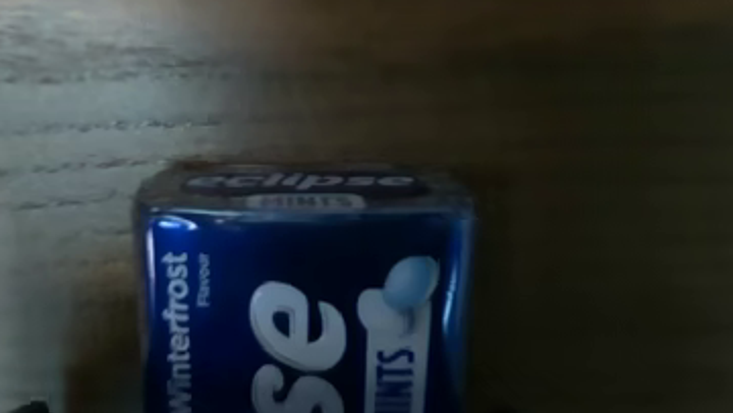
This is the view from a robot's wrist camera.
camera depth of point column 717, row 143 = 4.1 in
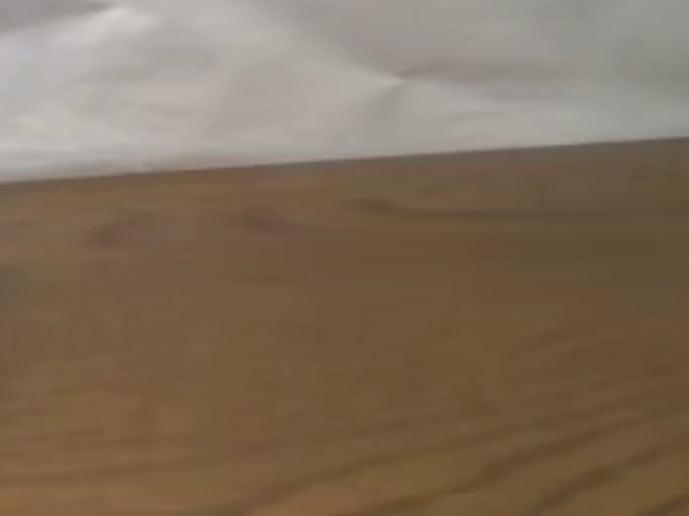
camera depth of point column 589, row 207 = 23.4 in
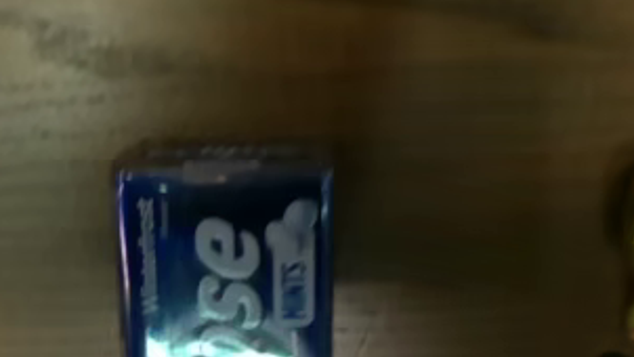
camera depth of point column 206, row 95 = 5.3 in
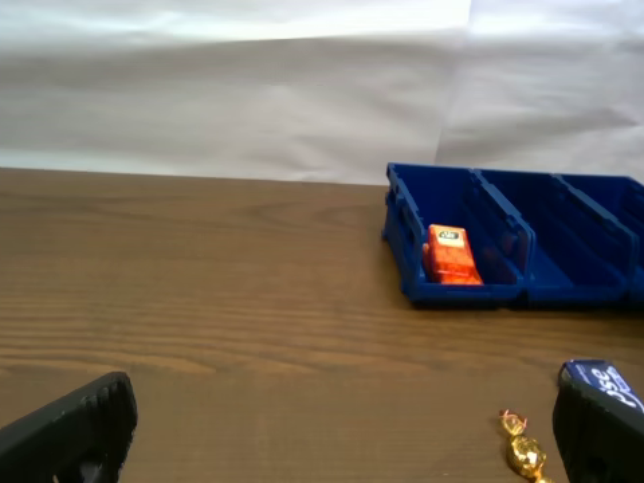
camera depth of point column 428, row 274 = 15.5 in
